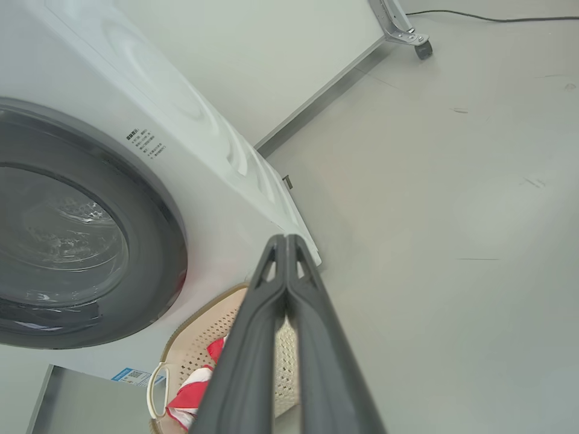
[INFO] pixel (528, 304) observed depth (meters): 0.39
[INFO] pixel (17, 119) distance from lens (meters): 0.32
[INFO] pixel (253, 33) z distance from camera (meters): 0.89
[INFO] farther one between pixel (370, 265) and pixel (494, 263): pixel (370, 265)
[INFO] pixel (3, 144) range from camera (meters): 0.34
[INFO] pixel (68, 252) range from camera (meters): 0.50
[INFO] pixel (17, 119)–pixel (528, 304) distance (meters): 0.68
